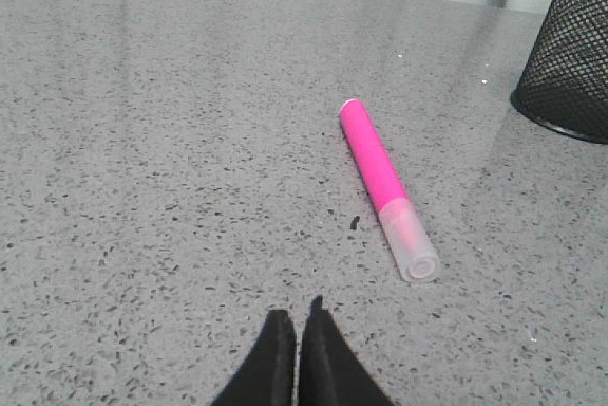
Question: What horizontal-and-vertical displacement aligns the gripper with the bin seen at (585, 55)?
Answer: Relative to where the gripper currently aims, the bin seen at (585, 55) lies 17.3 centimetres to the right and 4.2 centimetres up.

Question: Can you tell me the distance from the gripper's fingers to the pen seen at (386, 188)?
Answer: Straight-line range from the fingertips to the pen seen at (386, 188): 12.2 centimetres.

Question: How far in front of the end effector tip, along its axis, is the bin seen at (585, 55)?
Answer: Along where the gripper points, the separation between its tips and the bin seen at (585, 55) is 22.3 centimetres.

